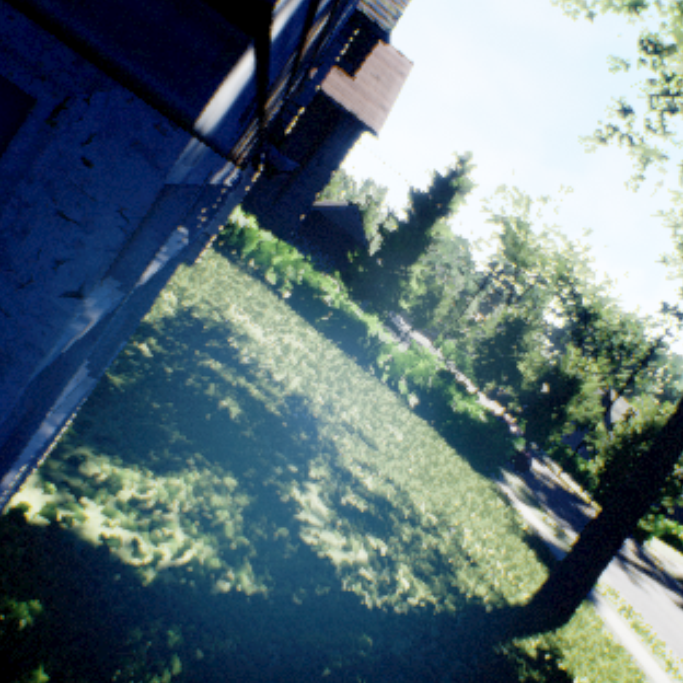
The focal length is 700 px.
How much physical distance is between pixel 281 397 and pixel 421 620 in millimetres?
5324

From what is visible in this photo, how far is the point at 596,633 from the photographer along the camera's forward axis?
15716 millimetres

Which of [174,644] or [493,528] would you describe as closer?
[174,644]

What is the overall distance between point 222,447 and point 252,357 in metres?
5.34

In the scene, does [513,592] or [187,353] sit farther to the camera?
[513,592]

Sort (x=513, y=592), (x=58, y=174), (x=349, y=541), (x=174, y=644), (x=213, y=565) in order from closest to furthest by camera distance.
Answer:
(x=58, y=174) < (x=174, y=644) < (x=213, y=565) < (x=349, y=541) < (x=513, y=592)

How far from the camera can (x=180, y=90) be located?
121 cm

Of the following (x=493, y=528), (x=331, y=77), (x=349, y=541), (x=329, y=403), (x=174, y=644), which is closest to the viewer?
(x=174, y=644)

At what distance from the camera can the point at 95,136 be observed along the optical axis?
1.20 m

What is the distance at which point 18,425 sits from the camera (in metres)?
2.28

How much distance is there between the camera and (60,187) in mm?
1210

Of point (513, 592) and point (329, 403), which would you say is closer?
point (513, 592)

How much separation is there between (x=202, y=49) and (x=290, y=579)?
19.1ft

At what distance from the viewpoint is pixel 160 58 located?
3.91 feet

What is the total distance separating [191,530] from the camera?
5.90 metres

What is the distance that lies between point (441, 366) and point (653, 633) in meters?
19.8

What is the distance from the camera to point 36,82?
1.18 metres

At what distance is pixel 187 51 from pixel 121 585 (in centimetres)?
423

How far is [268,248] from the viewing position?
82.1ft

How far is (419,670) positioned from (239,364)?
21.3 ft

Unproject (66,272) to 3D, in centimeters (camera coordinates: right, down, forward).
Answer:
(-47, -12, 124)

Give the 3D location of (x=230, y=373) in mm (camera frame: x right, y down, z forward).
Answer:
(-1653, 494, 10877)

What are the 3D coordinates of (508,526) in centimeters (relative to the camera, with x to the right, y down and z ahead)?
(483, 529, 1971)
